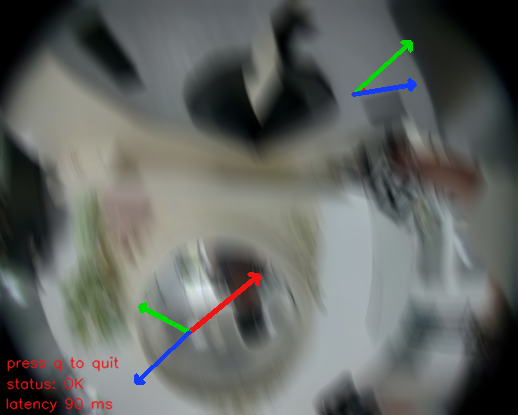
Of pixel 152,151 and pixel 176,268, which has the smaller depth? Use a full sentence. Of pixel 152,151 and pixel 176,268, the one in front from the camera's view is pixel 152,151.
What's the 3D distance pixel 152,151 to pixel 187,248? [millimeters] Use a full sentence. The Euclidean distance from pixel 152,151 to pixel 187,248 measures 210 millimetres.
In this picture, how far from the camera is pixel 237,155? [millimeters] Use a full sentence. The depth of pixel 237,155 is 235 millimetres.
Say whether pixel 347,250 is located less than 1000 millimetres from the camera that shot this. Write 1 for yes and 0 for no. 1
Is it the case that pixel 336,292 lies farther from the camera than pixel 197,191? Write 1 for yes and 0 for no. 1
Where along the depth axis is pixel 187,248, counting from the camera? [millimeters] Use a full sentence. Looking through the camera, pixel 187,248 is about 237 millimetres away.
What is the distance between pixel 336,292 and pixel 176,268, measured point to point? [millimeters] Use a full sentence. The real-world distance between pixel 336,292 and pixel 176,268 is approximately 626 millimetres.
